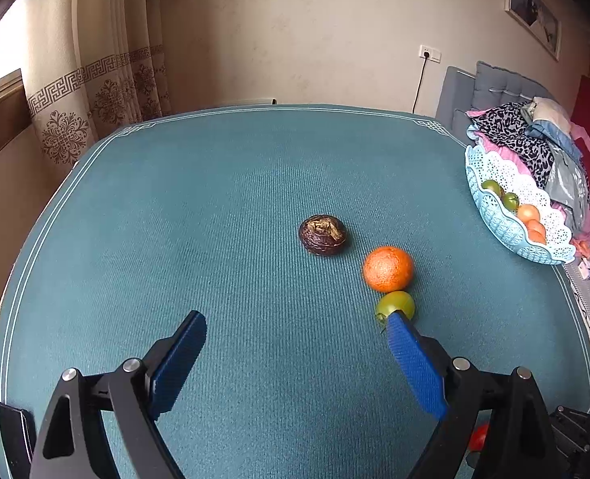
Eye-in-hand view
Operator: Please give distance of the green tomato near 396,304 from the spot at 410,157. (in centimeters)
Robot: 27.4 centimeters
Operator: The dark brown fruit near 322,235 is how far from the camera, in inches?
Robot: 7.7 inches
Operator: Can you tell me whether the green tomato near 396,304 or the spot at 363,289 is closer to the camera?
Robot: the green tomato near 396,304
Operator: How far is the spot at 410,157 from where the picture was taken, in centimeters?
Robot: 34.0 centimeters
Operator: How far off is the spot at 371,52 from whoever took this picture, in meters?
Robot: 1.065 meters
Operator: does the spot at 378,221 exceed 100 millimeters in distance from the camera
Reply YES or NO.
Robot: YES
